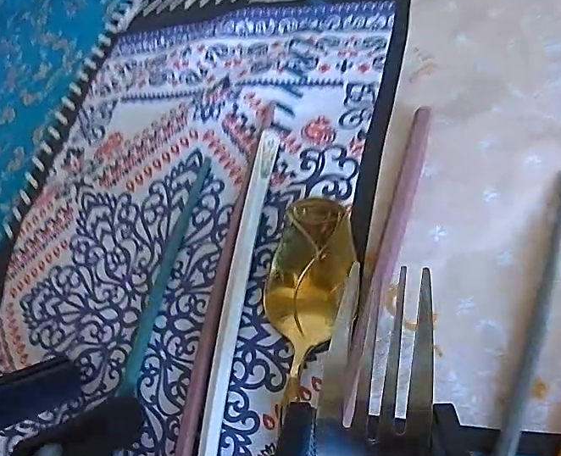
Depth estimate for the point at (442, 188), please. (in cm) No need to be exact. Say it as you would aloud.
Eighteen centimetres
Compare the point at (338, 185) with the point at (69, 122): which one is closer to the camera?
The point at (338, 185)
Is the separation between the point at (377, 430) and the camera under 5 centimetres?
No
How far does the point at (233, 289) lie from the point of view of this shot? (in cm) No need to be exact. Say it as you would aloud.
Eighteen centimetres
how far away is the point at (449, 87) from the camera in this shot
(in cm) No need to be exact. Say it as you would aloud.
Twenty centimetres
